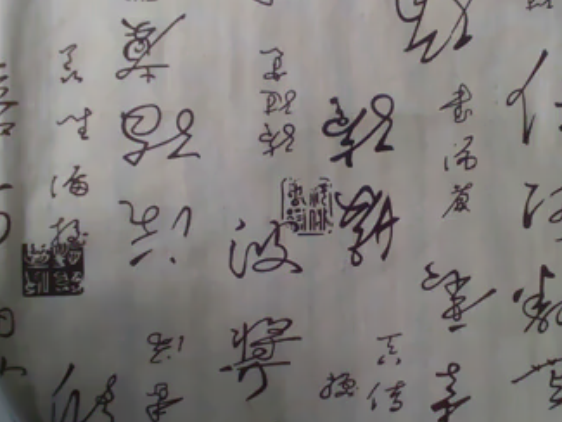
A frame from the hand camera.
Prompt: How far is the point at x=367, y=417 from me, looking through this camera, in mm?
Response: 421 mm, roughly.

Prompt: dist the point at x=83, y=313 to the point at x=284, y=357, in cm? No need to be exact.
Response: About 11 cm apart.

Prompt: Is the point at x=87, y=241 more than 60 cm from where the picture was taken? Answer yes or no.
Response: No

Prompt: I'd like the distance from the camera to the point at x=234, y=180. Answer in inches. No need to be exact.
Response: It's roughly 17 in from the lens.

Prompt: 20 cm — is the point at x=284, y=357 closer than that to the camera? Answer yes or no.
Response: No

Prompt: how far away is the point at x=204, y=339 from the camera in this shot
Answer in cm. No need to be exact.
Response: I'd say 43 cm.

